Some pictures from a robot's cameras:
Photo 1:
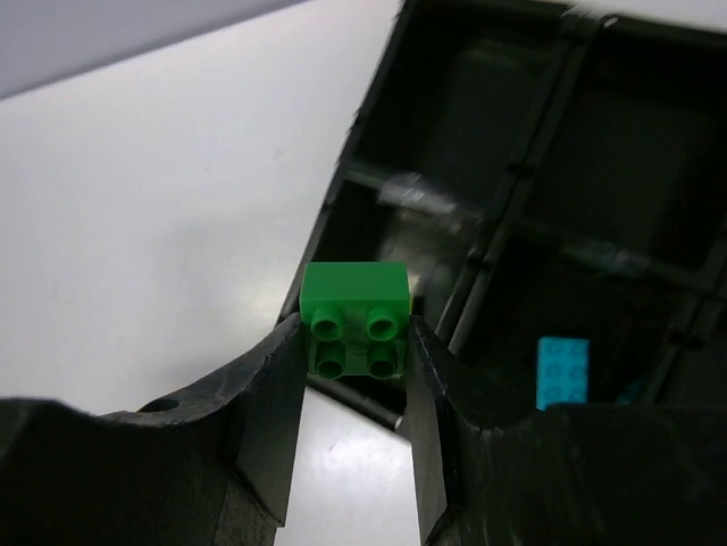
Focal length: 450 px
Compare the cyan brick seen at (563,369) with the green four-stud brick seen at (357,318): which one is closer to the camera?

The green four-stud brick

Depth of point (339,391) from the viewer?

Around 35.0 centimeters

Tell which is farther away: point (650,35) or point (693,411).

Point (650,35)

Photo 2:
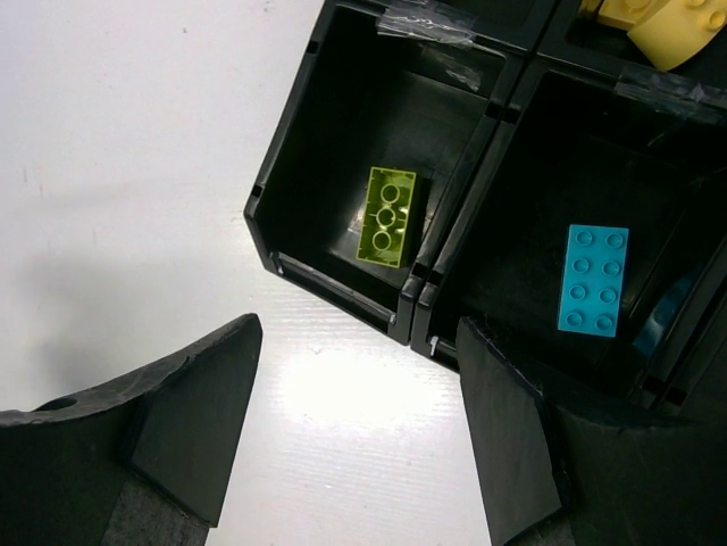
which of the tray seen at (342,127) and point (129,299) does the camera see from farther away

Point (129,299)

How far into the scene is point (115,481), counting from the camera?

Around 6.9 centimeters

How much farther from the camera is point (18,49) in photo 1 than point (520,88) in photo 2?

24.9 centimeters

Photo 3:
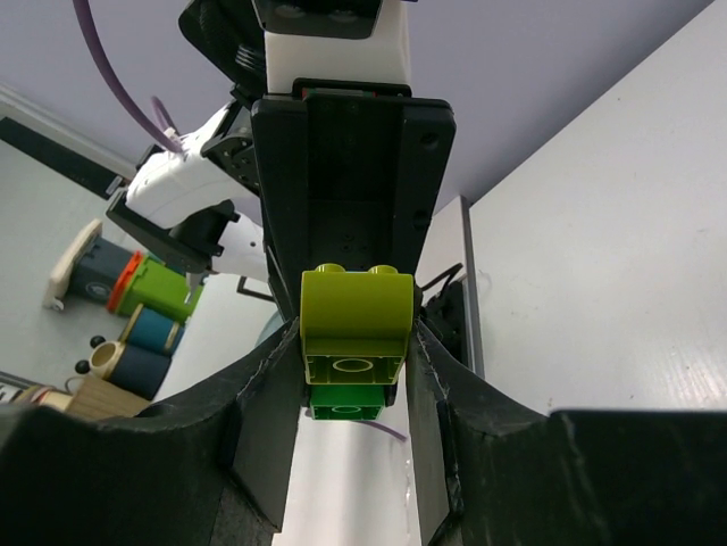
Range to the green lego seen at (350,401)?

Around 18.8 centimeters

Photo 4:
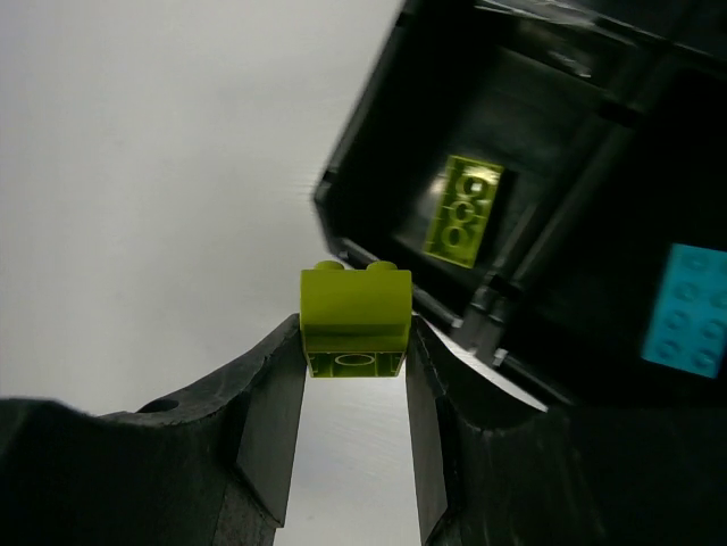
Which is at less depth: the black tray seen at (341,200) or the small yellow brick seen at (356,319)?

The small yellow brick

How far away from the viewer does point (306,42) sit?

Around 34.5 centimeters

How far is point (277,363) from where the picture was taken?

Around 10.2 centimeters

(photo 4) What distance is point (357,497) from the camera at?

Around 35.5 centimeters

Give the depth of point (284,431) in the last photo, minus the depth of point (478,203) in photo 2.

-11.4 centimeters

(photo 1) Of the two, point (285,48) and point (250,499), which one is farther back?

Point (285,48)

